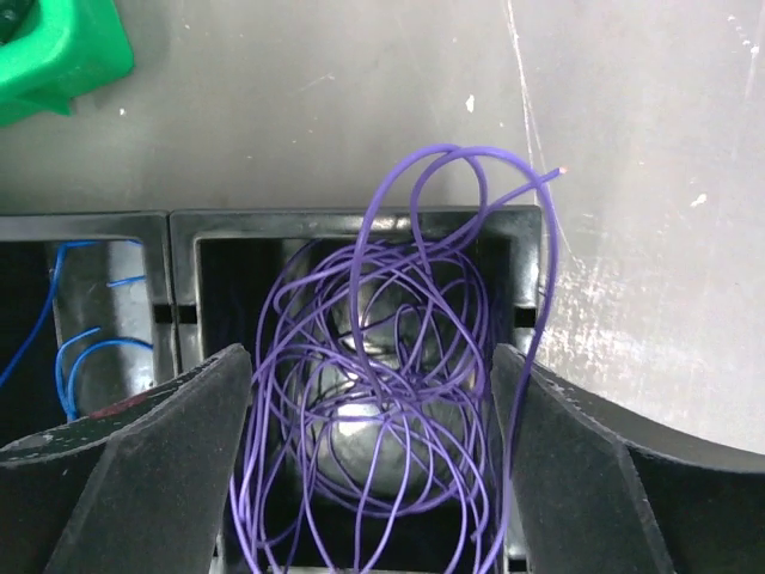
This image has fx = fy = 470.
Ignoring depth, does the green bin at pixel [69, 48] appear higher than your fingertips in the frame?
yes
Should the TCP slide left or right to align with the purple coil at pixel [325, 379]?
left
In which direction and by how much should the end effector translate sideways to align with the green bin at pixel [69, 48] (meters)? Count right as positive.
-0.109
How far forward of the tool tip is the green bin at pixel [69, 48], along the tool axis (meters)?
0.094
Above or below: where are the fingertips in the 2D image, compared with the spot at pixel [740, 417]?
above
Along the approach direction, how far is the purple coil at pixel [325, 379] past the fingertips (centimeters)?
3.9
